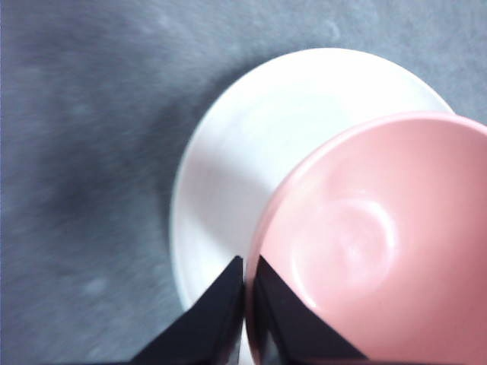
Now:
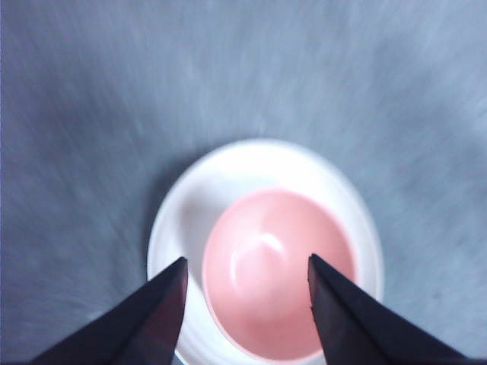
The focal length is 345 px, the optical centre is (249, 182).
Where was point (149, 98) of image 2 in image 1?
out of view
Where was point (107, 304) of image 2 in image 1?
[114, 269]
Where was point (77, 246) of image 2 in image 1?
[70, 185]
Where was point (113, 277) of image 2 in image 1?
[123, 232]
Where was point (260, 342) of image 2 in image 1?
hidden
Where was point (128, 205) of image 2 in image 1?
[144, 130]
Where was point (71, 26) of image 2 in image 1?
out of view
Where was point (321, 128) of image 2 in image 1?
[417, 37]
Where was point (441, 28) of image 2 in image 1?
out of view
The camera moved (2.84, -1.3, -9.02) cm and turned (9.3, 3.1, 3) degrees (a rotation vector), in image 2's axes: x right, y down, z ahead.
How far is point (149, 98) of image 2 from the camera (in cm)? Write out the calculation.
Match in image 1: out of view, so can't triangulate
Depth ≈ 31.2 cm
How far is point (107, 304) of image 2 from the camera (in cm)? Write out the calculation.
Match in image 1: (114, 269)
Lens distortion: small
Corrected for the turn = (114, 269) rotated by (-9.3, -3.1, -3) degrees = (90, 343)
Parallax in y = 343 - 304 = 39 px
Pixels from centre = 343 - 182 = 161 px
Depth = (focal length × move down - pixels from centre × move ahead) / parallax = (345 × (-1.3) - 161 × (-9.02)) / 39 = (-448.5 - (-1452.22)) / 39 = 1003.72 / 39 = 25.7 cm
